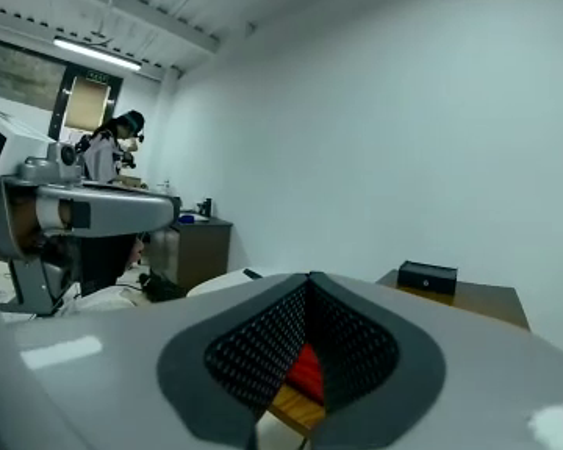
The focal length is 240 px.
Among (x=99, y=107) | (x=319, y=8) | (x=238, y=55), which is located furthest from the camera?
(x=99, y=107)

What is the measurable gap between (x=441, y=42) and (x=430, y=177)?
73.3 centimetres

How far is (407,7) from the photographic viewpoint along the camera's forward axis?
0.870 metres

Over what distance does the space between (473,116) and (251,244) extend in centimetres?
167.5

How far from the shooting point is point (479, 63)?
2.320 feet

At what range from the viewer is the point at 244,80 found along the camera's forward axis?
1910 millimetres

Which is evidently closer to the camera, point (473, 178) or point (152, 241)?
point (473, 178)

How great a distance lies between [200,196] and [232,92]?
1.089m

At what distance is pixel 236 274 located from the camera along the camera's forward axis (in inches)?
62.66

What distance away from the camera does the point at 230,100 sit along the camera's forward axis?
2.062 m

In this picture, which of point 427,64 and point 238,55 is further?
point 238,55

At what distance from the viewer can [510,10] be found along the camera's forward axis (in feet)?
1.670

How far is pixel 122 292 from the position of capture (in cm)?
98.4

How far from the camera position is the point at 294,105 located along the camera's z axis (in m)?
1.508

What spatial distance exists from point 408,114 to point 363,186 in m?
0.454

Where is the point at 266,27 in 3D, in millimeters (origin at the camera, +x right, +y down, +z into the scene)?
(-197, -1819, 1722)

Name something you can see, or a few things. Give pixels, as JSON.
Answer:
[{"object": "backpack", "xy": [304, 367]}]

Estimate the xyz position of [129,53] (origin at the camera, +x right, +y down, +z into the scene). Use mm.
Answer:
(-2421, -2385, 2683)
